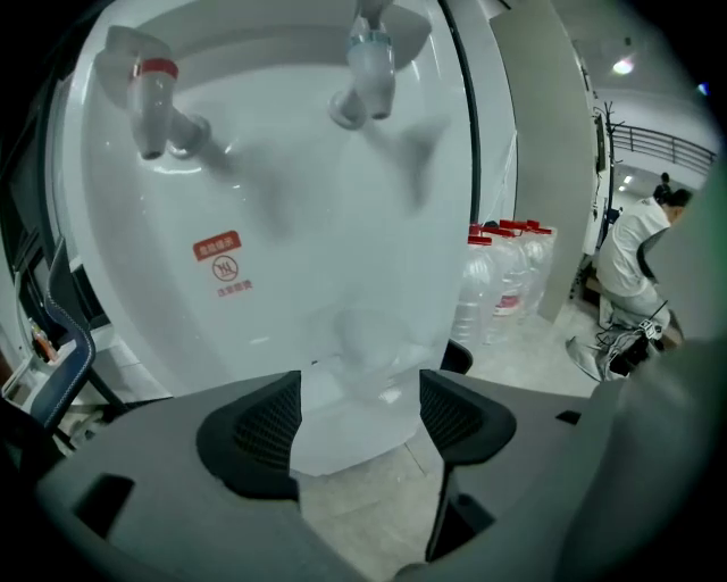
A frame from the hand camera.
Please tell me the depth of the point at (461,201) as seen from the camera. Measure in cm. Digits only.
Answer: 13.7
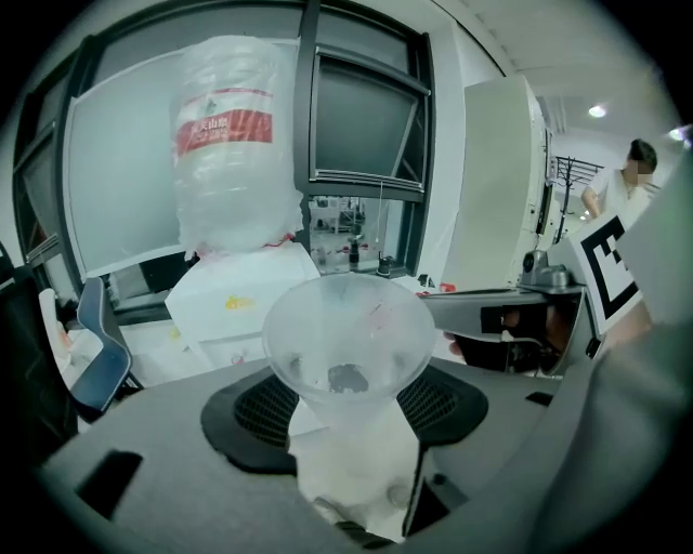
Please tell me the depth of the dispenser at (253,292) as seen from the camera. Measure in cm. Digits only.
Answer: 25.6
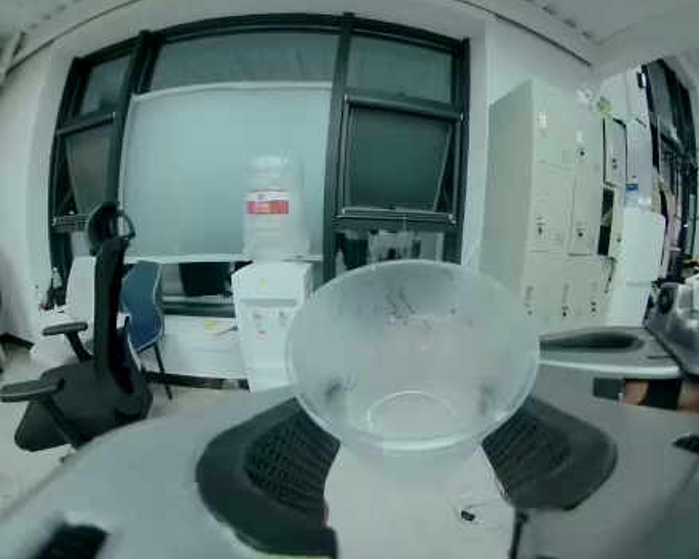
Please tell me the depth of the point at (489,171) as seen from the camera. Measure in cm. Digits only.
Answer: 118.6
